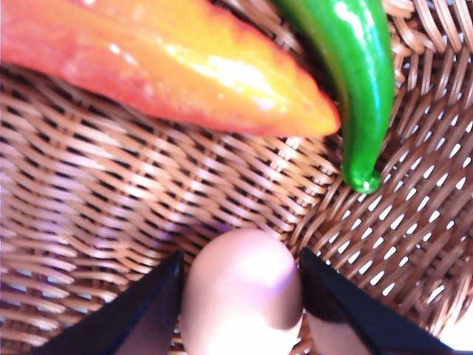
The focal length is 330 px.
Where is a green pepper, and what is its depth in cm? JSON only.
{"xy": [347, 31], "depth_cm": 8.4}
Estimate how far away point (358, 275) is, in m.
0.123
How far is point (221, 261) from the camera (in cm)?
10.1
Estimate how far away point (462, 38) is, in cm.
10.6
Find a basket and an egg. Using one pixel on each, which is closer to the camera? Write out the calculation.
Basket: at (112, 188), depth ≈ 12.1 cm
Egg: at (242, 307), depth ≈ 9.4 cm
Comparison: 9.4 < 12.1
Closer: egg
